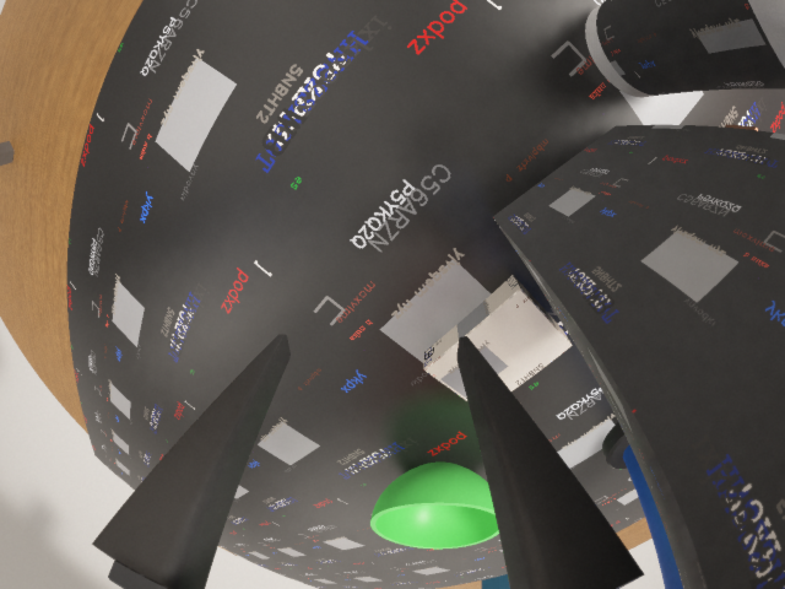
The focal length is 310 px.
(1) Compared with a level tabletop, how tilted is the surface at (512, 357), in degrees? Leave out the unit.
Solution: 0
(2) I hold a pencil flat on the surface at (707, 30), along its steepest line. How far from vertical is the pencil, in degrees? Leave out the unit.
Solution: 0
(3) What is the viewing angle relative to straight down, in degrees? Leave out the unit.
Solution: 27
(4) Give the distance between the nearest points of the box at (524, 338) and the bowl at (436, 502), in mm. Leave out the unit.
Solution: 73
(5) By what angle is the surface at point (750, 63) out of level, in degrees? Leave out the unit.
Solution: 90
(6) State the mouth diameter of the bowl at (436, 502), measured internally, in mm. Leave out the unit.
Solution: 118
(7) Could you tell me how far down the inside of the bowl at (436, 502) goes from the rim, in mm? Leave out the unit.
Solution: 61
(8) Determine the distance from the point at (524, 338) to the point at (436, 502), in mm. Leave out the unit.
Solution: 147
